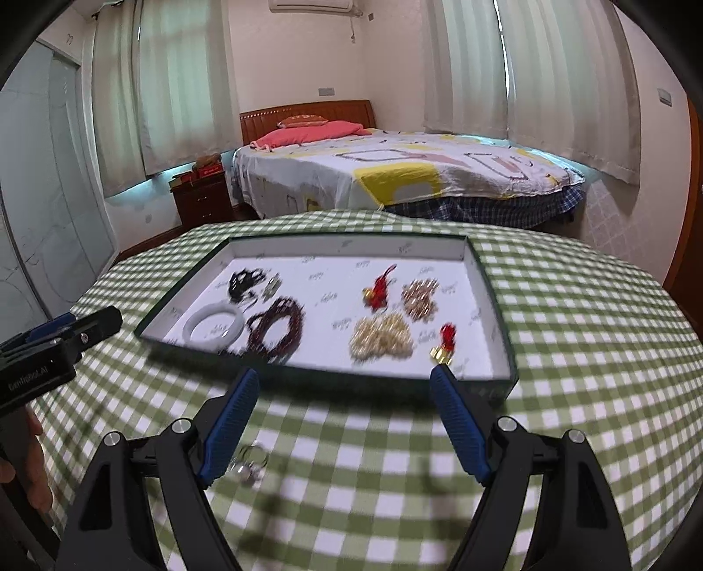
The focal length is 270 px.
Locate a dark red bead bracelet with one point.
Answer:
(277, 327)

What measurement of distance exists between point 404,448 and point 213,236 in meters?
0.48

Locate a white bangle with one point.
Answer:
(214,326)

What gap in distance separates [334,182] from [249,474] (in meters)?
0.57

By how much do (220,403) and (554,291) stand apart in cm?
34.2

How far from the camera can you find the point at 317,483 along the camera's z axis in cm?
13.3

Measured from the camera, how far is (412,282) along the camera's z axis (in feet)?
0.85

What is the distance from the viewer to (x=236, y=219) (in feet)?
6.70

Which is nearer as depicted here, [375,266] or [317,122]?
[375,266]

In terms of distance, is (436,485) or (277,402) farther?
(277,402)

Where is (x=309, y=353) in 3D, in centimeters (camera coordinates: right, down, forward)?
(-2.7, 4.3, 21.9)

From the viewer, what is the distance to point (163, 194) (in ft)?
6.15

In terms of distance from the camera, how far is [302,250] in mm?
350

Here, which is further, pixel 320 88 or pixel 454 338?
pixel 320 88

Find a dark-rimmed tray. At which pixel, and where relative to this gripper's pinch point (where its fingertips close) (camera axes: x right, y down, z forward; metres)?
(458, 285), offset (0.123, -0.054, 0.141)

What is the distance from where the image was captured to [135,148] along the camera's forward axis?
1.44 meters

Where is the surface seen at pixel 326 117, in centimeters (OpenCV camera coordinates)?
(-15.7, -179.4, 218.7)

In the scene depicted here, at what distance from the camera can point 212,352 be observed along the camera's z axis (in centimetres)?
17.8

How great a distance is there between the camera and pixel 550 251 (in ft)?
1.05

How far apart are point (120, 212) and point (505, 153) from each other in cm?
290.3
